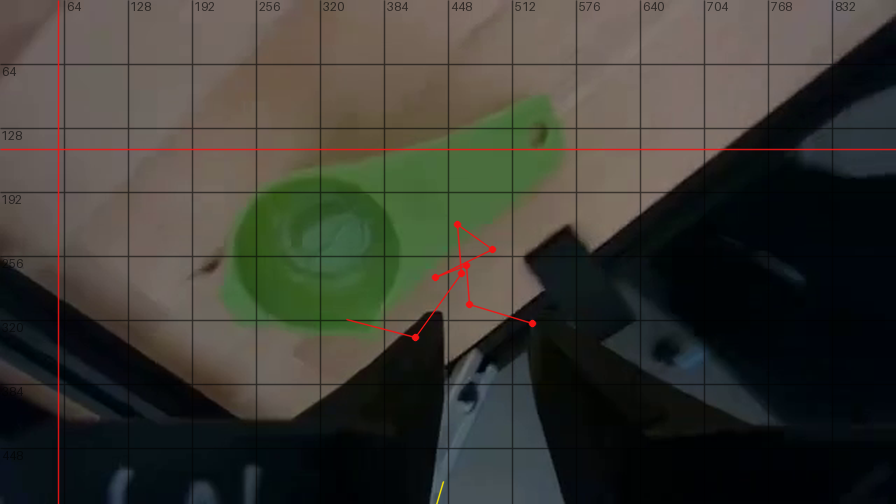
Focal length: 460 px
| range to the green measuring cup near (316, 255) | 19 cm |
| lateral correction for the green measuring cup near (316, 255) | Left |
